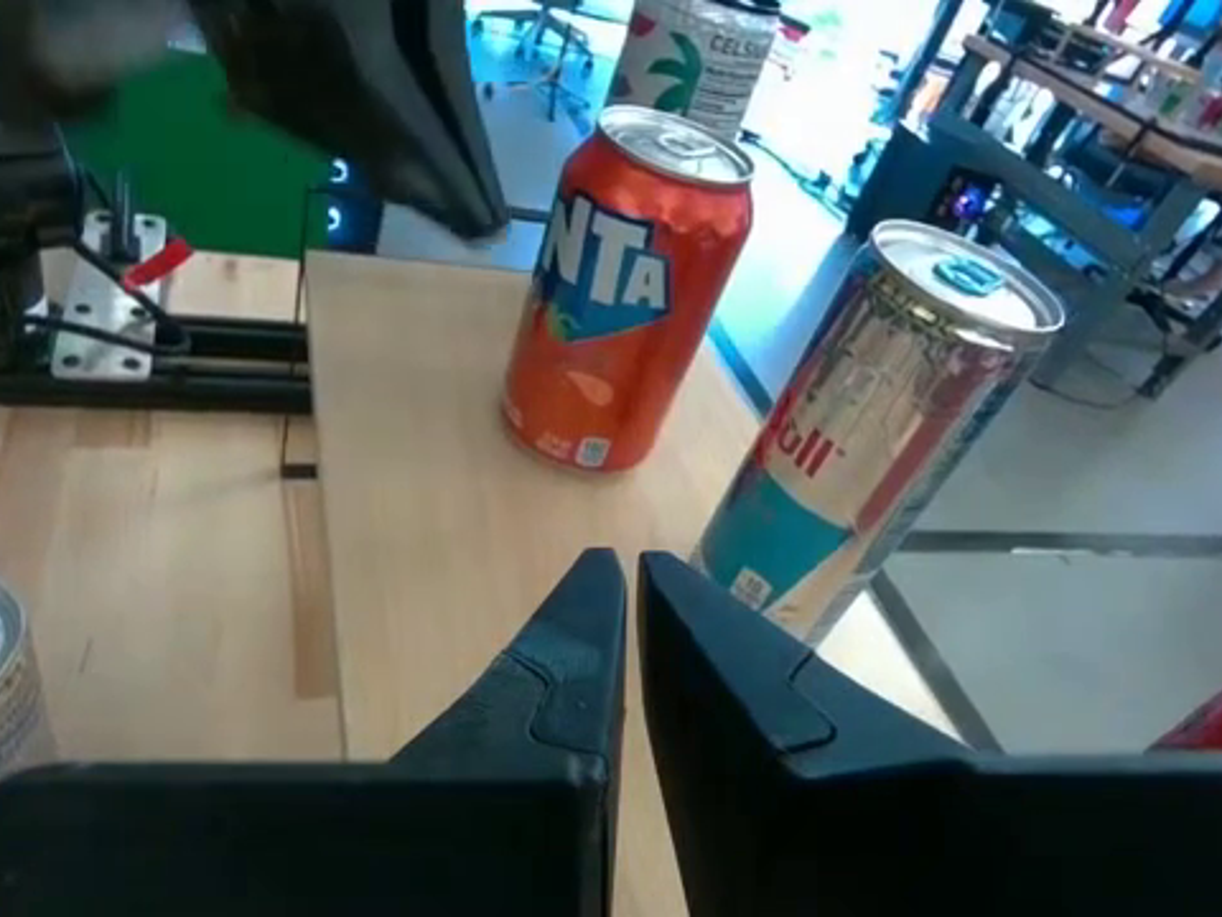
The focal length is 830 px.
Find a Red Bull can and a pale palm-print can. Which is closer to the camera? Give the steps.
Red Bull can: pixel (943, 319), depth ≈ 19.5 cm
Pale palm-print can: pixel (693, 54), depth ≈ 30.7 cm
Compare the depths: 19.5 < 30.7
Answer: Red Bull can
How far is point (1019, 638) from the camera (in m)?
1.862
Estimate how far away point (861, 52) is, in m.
4.059
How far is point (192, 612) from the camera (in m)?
0.395
